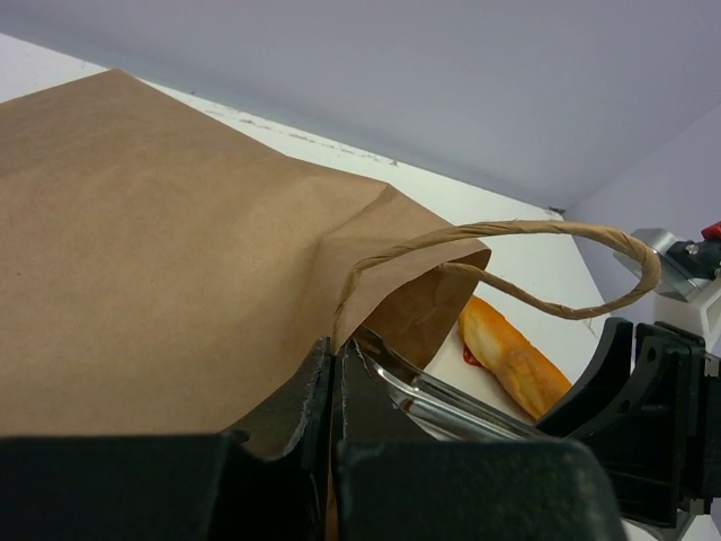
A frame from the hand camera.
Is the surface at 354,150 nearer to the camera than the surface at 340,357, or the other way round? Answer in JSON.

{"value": "surface at 340,357"}

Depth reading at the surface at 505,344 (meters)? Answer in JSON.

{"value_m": 0.51}

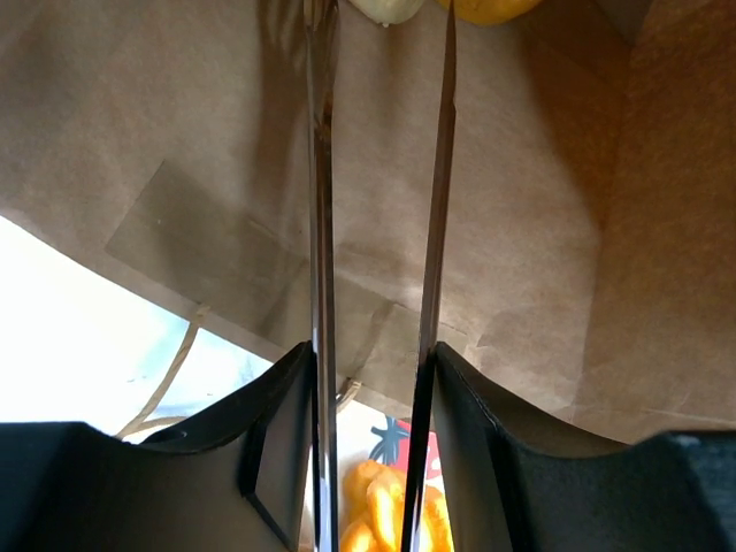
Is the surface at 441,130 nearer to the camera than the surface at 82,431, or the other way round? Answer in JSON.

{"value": "surface at 82,431"}

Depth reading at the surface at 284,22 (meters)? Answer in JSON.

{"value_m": 0.21}

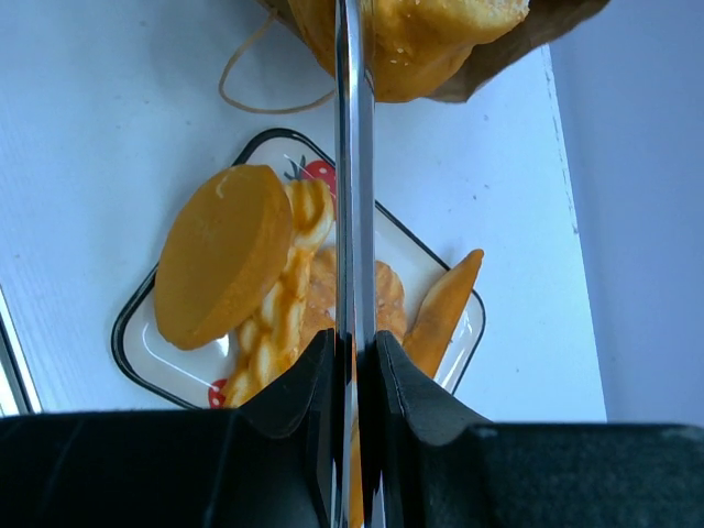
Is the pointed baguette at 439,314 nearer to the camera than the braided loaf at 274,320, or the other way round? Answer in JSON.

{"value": "braided loaf"}

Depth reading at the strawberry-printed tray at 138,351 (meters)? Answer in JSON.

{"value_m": 0.36}

